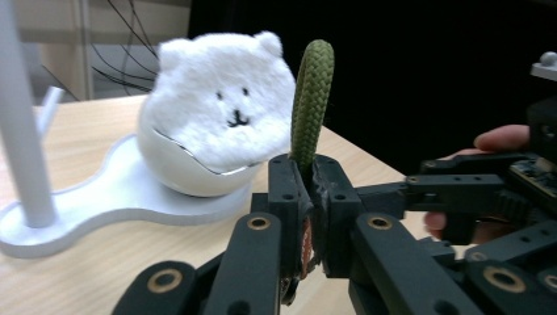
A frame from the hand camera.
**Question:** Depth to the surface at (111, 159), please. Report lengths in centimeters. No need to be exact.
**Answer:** 31

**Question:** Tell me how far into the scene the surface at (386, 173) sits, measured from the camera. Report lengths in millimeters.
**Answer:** 488

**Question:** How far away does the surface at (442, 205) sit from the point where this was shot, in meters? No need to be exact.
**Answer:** 0.17

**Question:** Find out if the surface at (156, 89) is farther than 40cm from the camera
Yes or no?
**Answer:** No.

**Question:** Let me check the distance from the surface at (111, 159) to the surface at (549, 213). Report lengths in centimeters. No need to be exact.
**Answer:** 36

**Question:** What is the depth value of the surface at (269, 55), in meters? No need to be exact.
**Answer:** 0.28

